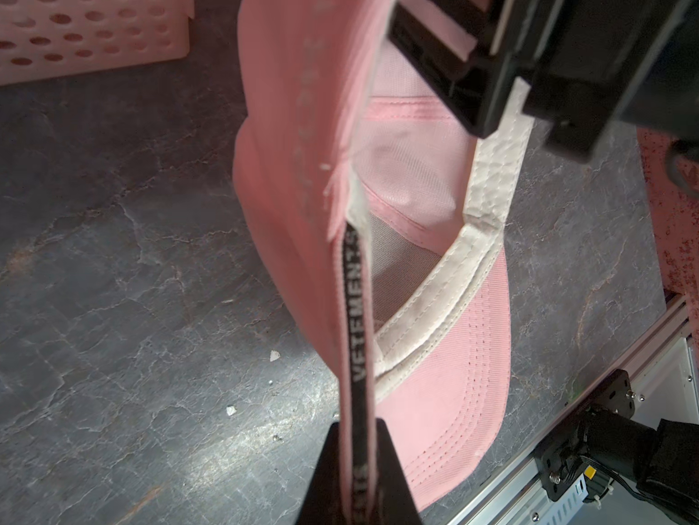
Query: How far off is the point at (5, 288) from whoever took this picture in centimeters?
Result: about 19.1 centimeters
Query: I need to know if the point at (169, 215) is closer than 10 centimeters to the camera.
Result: no
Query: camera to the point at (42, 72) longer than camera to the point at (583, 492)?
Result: no
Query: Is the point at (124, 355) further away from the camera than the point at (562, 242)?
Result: no
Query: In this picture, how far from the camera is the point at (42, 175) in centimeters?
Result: about 19.6 centimeters
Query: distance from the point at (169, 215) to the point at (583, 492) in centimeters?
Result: about 58.7 centimeters
